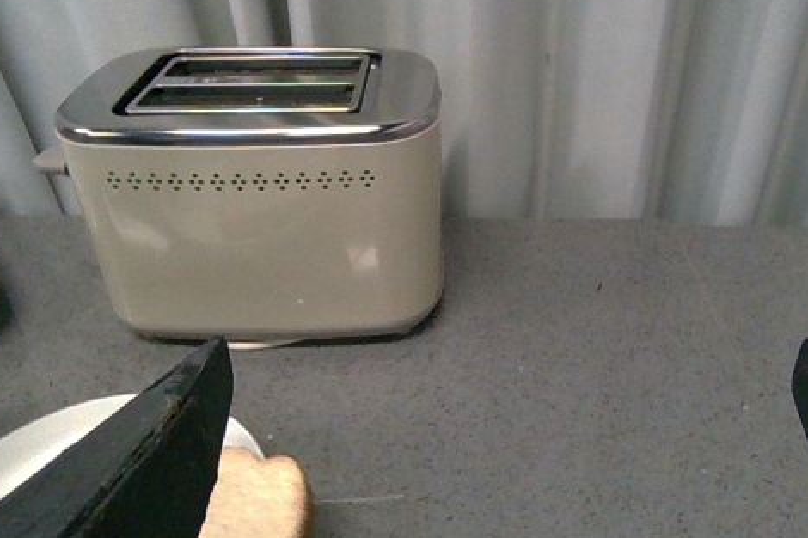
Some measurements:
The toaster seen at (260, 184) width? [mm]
237
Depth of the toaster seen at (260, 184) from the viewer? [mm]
430
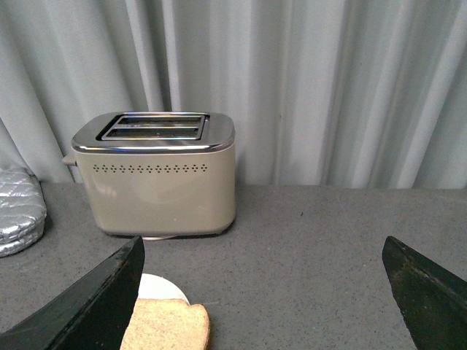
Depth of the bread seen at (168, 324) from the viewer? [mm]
348
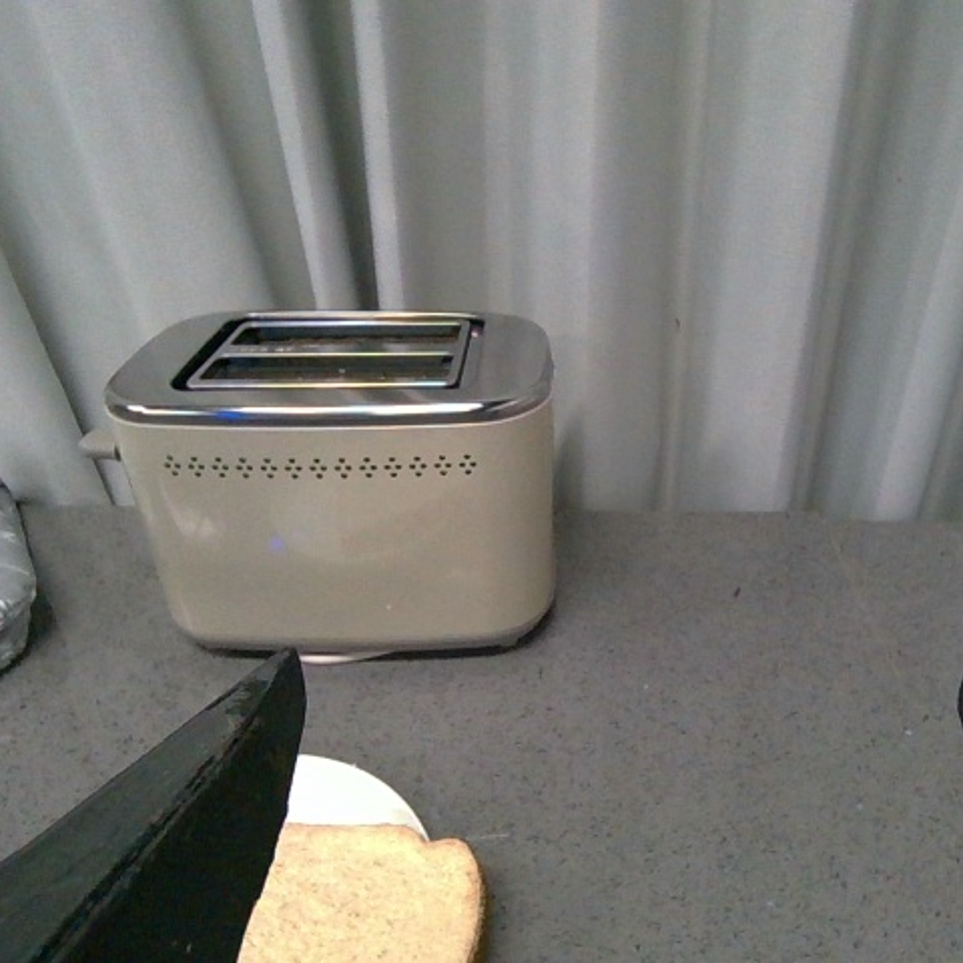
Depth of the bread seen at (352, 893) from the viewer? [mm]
350
